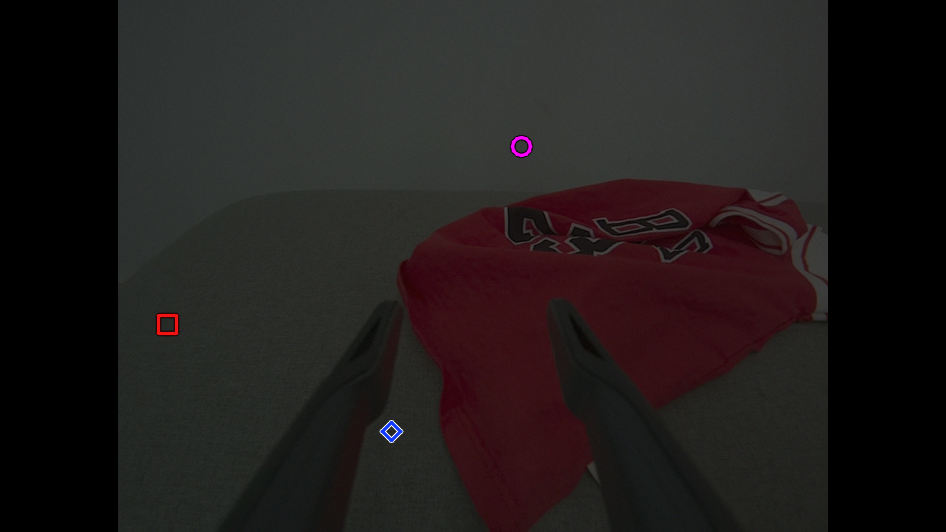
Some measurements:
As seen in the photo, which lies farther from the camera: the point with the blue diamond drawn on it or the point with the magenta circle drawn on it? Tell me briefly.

The point with the magenta circle drawn on it is deeper.

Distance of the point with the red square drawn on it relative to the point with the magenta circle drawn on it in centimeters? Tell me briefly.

About 53.4 cm apart.

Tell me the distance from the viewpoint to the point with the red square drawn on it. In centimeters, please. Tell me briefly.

I'd say 25.2 cm.

